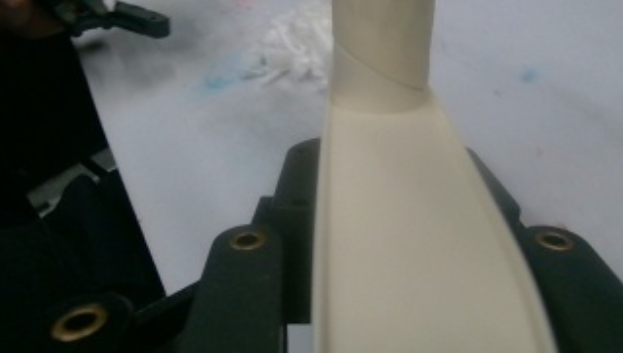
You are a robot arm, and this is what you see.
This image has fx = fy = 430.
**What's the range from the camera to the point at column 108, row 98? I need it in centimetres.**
35.6 cm.

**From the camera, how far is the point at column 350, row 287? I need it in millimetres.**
66 mm.

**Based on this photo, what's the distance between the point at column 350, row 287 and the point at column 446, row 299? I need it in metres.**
0.015 m.

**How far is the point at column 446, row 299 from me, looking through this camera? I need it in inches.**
2.5 in.

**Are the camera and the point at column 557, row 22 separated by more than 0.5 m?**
No.

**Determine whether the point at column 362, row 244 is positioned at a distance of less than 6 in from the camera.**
Yes.

